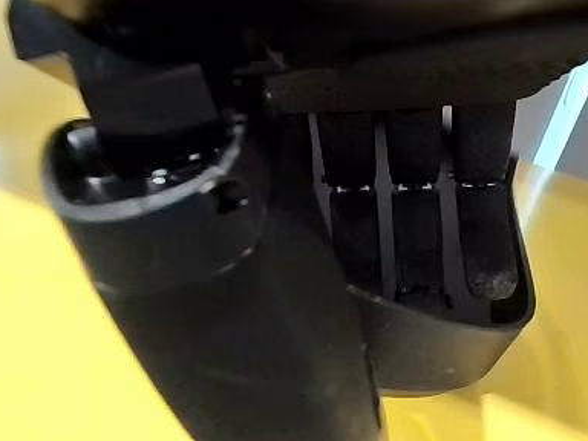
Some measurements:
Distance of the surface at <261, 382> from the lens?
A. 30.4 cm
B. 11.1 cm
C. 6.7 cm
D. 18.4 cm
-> C
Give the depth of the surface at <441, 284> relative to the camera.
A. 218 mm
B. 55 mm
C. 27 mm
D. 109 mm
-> D
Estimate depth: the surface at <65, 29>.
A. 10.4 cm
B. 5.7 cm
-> B
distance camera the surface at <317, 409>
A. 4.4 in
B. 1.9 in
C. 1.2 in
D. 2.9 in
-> D
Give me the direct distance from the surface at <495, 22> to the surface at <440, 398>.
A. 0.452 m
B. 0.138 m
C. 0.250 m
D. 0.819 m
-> B
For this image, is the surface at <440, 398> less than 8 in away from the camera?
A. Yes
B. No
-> A
